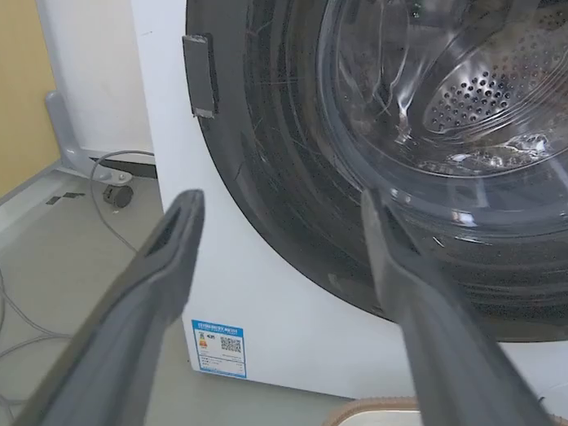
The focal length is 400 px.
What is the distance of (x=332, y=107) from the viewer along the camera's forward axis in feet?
1.109

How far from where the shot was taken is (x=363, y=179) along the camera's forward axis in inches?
14.46

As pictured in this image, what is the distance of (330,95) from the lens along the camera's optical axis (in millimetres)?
331

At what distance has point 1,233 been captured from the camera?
2.941ft

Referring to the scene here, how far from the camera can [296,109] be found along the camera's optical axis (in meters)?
0.323

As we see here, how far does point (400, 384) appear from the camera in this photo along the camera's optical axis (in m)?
0.507

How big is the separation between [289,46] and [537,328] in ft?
1.076

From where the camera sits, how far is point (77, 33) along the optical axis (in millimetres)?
878

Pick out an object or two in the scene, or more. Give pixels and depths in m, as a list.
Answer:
- washing machine door [262,163]: 0.330 m

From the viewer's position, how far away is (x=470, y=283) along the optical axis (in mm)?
363

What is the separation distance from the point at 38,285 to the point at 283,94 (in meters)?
0.694

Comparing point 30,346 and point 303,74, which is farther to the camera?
point 30,346

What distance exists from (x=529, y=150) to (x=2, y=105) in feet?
3.119

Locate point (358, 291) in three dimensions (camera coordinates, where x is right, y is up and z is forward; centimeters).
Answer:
(6.9, -7.4, 38.3)

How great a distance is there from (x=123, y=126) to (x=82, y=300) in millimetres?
471

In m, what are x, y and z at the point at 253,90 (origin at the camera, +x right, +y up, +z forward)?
(-0.024, 0.094, 0.300)

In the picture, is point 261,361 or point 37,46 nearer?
point 261,361
